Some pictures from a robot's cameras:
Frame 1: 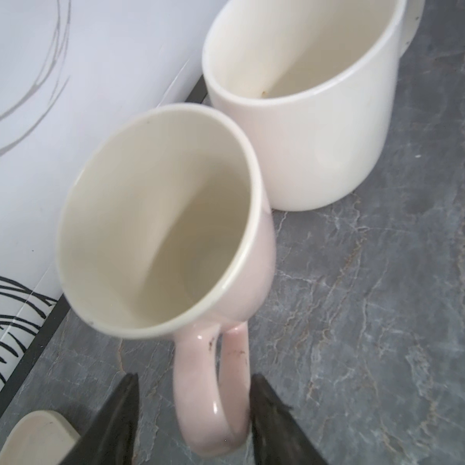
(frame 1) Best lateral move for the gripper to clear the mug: left.
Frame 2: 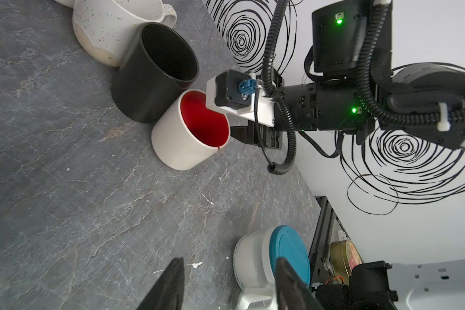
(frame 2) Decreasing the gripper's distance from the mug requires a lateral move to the left.
